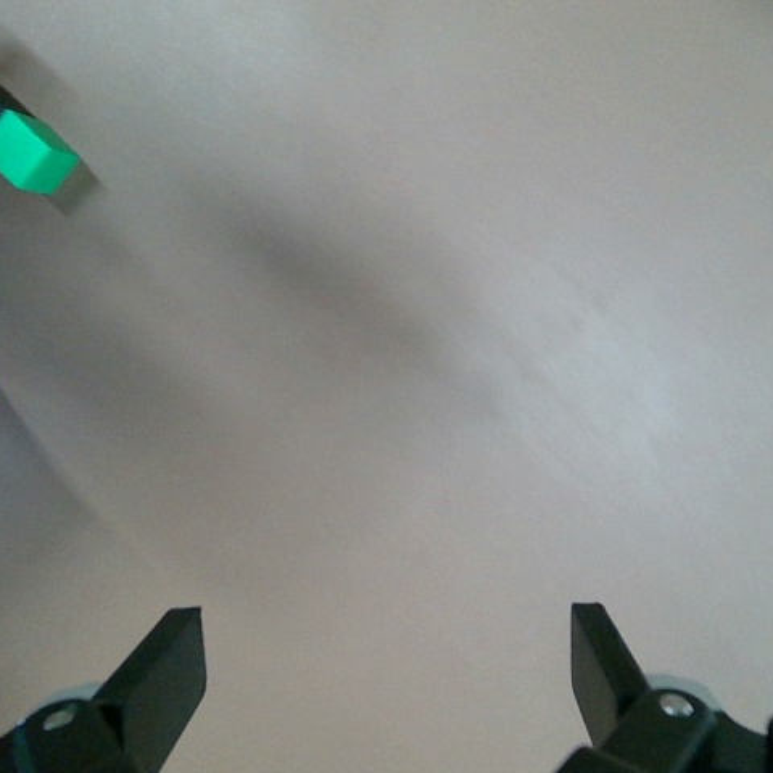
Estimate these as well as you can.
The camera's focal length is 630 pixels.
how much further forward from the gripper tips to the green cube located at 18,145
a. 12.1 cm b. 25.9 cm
b.
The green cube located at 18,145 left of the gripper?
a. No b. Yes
b.
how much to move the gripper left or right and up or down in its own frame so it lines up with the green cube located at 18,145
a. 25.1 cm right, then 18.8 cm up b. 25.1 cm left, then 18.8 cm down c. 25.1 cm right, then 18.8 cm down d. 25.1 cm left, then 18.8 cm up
d.
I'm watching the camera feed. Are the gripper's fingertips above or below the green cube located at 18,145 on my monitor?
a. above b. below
b.
